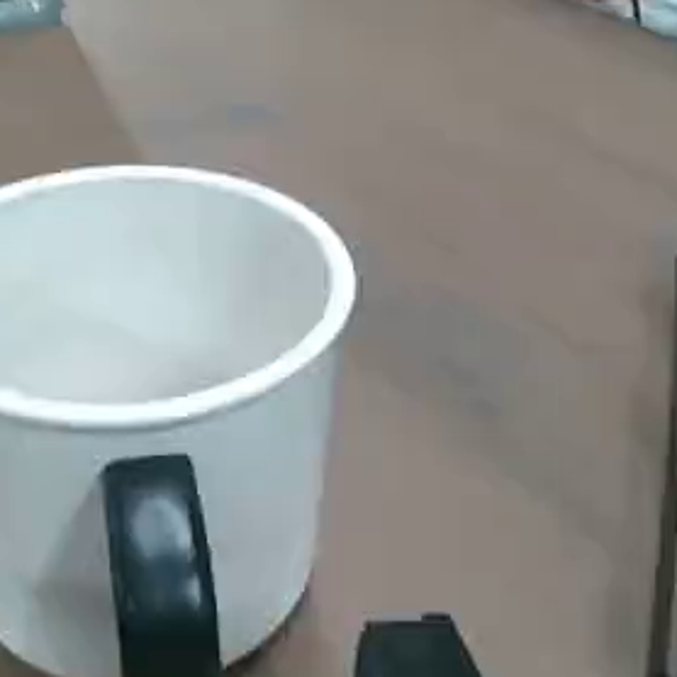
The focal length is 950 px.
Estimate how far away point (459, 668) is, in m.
0.126
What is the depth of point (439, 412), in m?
0.291
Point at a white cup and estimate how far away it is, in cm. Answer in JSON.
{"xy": [115, 337], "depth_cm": 24.9}
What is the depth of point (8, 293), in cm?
22.7
